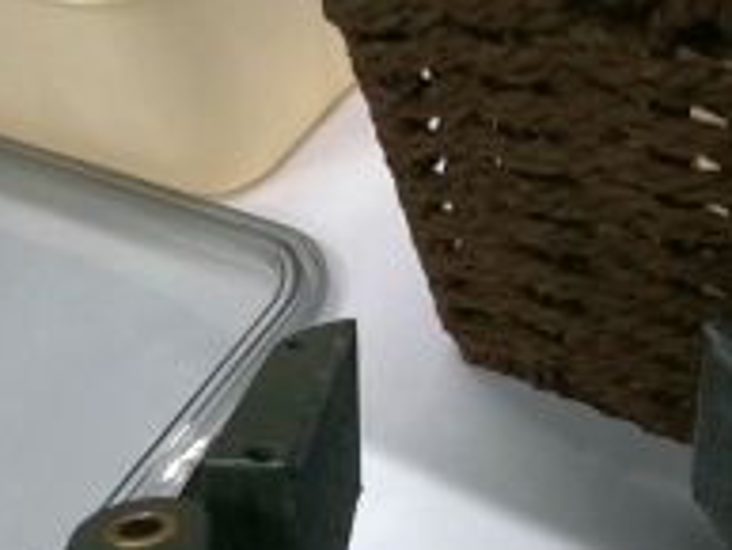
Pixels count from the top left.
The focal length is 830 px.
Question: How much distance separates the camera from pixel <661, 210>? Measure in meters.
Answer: 0.134

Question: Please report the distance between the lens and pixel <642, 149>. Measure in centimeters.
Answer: 12.7

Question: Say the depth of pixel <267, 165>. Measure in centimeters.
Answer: 28.1

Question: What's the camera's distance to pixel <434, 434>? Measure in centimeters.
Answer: 19.8

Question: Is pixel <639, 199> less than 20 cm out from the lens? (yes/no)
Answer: yes

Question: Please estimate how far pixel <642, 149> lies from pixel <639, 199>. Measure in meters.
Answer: 0.011

